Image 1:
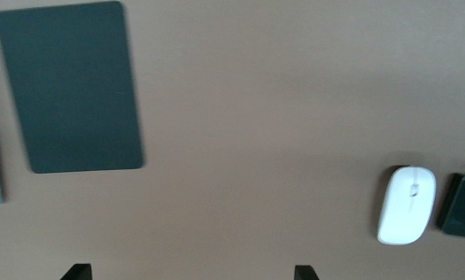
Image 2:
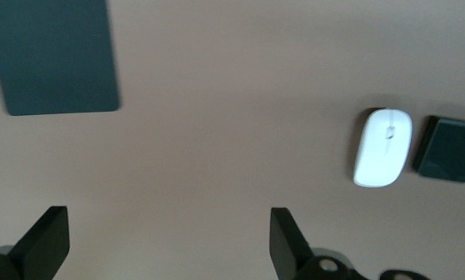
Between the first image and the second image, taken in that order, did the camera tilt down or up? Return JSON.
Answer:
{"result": "down"}
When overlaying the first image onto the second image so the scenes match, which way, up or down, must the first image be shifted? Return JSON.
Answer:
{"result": "up"}
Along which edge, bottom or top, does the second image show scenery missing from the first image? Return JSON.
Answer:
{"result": "bottom"}
